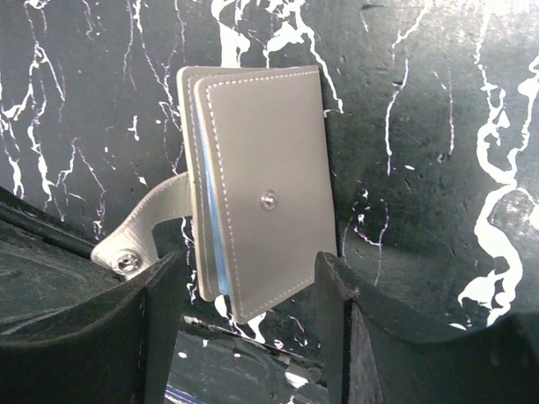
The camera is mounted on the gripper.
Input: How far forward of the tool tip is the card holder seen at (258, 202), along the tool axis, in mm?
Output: Roughly 27 mm.
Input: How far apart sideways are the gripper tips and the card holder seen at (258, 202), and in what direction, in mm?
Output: Approximately 4 mm to the right.
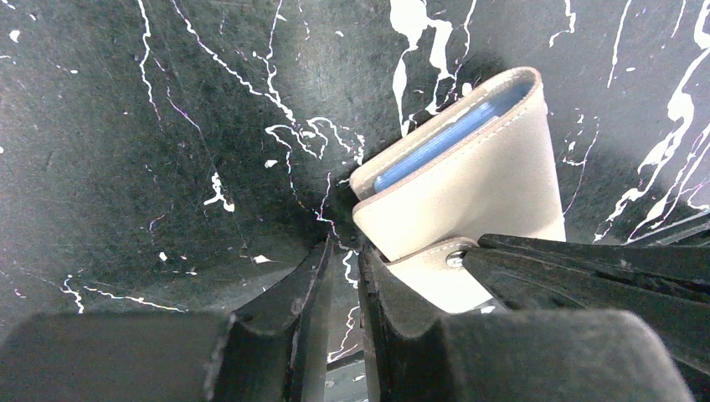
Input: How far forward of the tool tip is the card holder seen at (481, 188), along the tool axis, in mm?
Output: Roughly 7 mm.
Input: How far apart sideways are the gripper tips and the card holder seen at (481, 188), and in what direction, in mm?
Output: Approximately 51 mm to the right.
